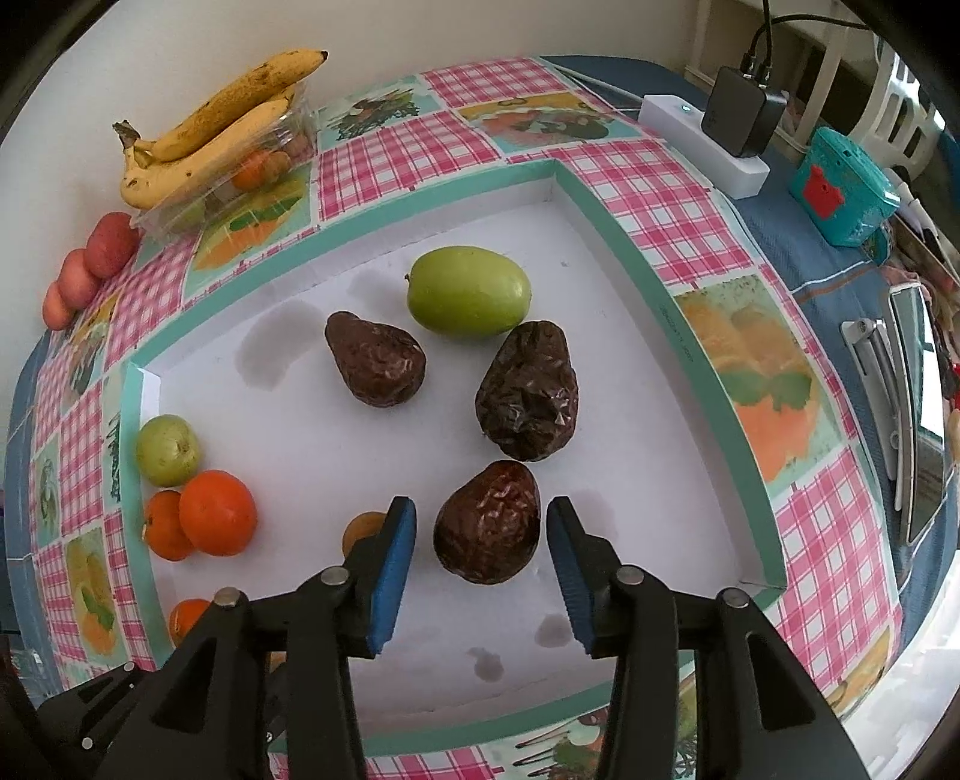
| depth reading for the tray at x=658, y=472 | 13.9 cm |
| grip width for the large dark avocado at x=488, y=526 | 4.1 cm |
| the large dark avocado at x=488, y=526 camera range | 11.1 cm |
